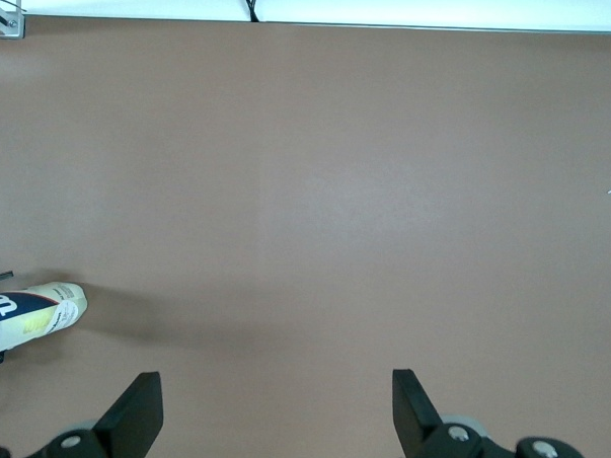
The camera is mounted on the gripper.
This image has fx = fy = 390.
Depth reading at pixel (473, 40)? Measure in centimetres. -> 65.6 centimeters
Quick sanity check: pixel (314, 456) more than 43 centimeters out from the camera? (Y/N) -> Y
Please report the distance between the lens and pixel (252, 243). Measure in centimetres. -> 64.8 centimeters
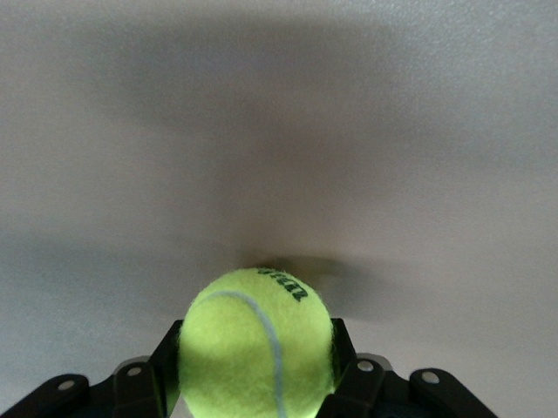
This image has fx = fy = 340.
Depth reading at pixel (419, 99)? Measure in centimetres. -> 12.0 centimeters
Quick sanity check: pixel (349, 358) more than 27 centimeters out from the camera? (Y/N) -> N
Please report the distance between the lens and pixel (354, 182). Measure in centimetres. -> 13.6 centimeters
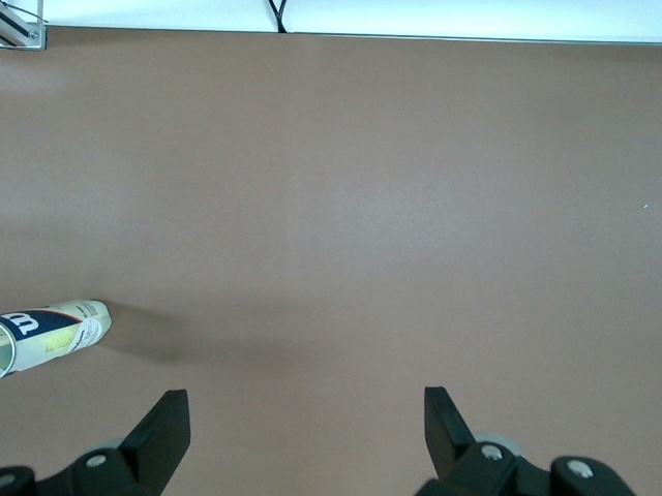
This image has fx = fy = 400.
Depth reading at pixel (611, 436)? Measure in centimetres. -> 64.5 centimeters
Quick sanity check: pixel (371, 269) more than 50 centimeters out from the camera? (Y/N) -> Y
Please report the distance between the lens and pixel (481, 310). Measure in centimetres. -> 64.6 centimeters
